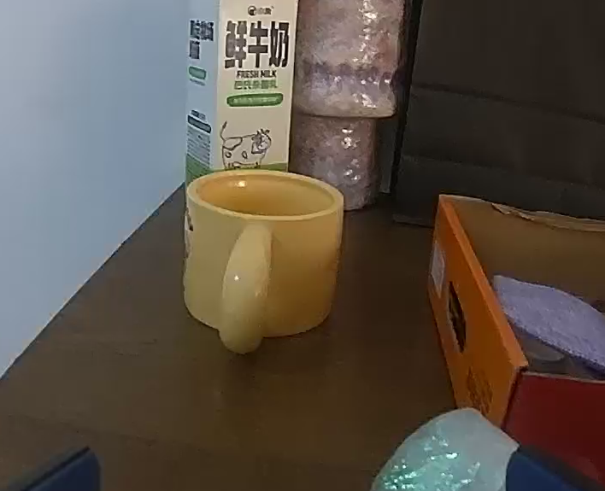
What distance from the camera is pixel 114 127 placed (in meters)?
0.73

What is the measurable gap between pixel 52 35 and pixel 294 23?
1.135 ft

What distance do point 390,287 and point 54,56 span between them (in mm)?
508

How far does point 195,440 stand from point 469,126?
0.40 metres

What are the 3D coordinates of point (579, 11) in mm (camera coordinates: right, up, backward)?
(251, 218, -518)

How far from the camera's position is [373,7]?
1.763ft

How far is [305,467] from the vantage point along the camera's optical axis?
0.904ft

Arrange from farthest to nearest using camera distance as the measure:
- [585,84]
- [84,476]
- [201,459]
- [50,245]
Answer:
[50,245] → [585,84] → [201,459] → [84,476]

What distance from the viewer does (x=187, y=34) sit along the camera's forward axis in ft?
2.23

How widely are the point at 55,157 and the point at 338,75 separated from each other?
39.4cm

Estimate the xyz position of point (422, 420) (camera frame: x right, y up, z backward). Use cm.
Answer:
(6.2, -9.0, -31.6)

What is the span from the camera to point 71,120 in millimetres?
733

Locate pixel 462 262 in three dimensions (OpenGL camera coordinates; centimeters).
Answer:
(8.6, -0.9, -33.6)

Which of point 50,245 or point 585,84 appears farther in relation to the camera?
point 50,245

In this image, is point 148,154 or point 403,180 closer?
point 403,180

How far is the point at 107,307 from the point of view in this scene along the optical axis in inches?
15.62

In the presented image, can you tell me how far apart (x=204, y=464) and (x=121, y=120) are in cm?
54.4

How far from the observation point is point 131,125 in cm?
72.6

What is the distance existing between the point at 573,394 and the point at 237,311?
0.17 metres

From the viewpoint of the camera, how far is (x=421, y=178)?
0.59 meters

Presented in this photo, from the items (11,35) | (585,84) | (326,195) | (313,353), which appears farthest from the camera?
(11,35)

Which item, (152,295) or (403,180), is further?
(403,180)

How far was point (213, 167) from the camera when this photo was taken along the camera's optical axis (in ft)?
1.76
